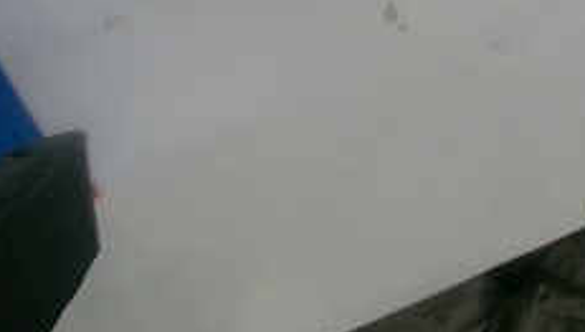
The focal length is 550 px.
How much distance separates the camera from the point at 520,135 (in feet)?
1.00

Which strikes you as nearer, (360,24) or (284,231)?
(360,24)

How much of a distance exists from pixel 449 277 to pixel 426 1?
16.2 cm

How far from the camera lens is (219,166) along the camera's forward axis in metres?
0.30

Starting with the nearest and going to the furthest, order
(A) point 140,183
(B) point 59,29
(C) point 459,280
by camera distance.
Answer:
(B) point 59,29 < (A) point 140,183 < (C) point 459,280

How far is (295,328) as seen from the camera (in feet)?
1.11

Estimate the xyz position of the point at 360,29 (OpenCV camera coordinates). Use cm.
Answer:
(3.5, -7.1, 28.1)

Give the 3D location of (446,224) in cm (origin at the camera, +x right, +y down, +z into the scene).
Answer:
(8.9, 3.3, 32.1)

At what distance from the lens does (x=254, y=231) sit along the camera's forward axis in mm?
317

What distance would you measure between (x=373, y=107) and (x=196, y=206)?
0.11 metres

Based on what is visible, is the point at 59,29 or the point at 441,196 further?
the point at 441,196

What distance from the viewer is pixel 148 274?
1.060 feet

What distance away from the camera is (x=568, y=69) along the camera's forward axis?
0.29 meters

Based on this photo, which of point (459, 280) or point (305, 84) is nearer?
point (305, 84)

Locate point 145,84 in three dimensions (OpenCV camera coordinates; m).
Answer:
(-0.077, -0.043, 0.286)

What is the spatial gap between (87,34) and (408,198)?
19.5 centimetres

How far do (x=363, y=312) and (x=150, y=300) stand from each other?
4.97 inches

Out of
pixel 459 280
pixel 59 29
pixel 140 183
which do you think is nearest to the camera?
pixel 59 29

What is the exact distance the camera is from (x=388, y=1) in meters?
0.28

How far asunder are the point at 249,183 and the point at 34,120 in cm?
12.0

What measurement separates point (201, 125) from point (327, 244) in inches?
3.94

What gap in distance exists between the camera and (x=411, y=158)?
307 millimetres

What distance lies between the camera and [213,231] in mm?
316
